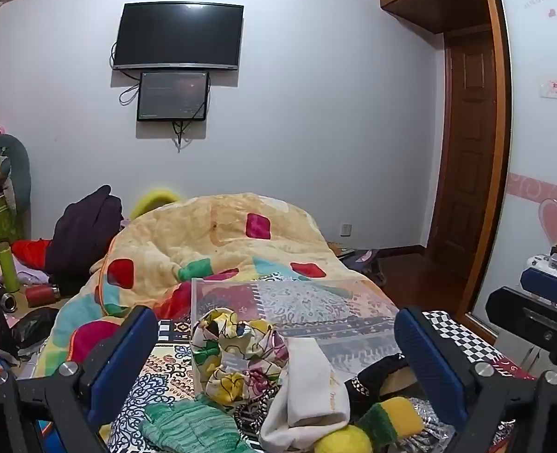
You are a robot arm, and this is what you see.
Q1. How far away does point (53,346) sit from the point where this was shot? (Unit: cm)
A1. 42.3 centimetres

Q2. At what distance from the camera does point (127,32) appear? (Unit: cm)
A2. 117.4 centimetres

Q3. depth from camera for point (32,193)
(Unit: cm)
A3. 128.8 centimetres

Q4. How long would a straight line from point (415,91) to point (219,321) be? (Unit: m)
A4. 2.388 metres

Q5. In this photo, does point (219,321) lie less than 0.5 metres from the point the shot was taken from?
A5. Yes

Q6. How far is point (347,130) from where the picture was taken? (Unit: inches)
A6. 73.2 inches

